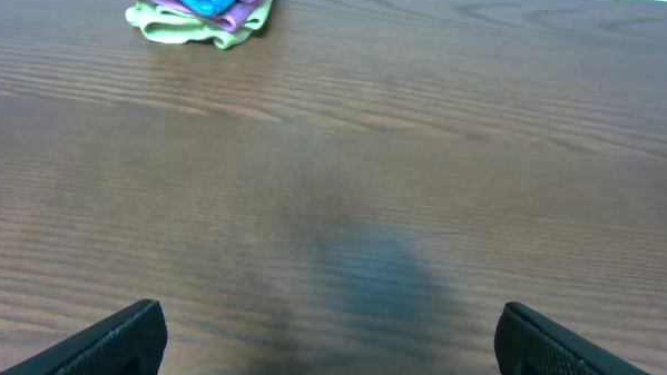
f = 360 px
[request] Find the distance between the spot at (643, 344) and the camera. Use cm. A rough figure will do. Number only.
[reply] 22
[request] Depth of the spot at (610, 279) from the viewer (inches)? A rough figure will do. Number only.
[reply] 9
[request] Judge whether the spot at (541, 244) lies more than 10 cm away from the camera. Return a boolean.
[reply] True
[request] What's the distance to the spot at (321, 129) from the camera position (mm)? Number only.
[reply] 304
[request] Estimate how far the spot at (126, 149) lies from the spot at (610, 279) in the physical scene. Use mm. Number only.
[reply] 353
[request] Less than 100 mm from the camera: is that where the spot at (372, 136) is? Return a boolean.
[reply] False
